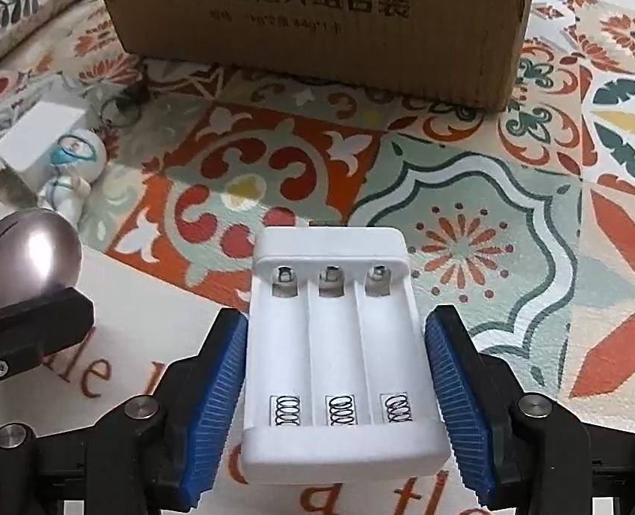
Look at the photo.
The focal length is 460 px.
Query: Compute the depth of the surface at 68,297 in camera coordinates. I need it in millimeters.
Result: 122 millimetres
Query: I wonder if the surface at 449,428 is further away from the camera than the surface at 142,348.
Result: No
Query: Estimate the distance between the camera and the surface at 538,35. I need it in millimeters.
Result: 230 millimetres
Query: Tell me how far into the scene the surface at 181,15 sits, measured from the camera. I need it in millimeters.
Result: 212 millimetres
Query: how much behind the surface at 473,378 is the surface at 320,307
I need it in millimeters.
Result: 39 millimetres
Query: Kindly provide the distance between the surface at 449,428 and the surface at 320,307. I need it in millimeters.
Result: 50 millimetres
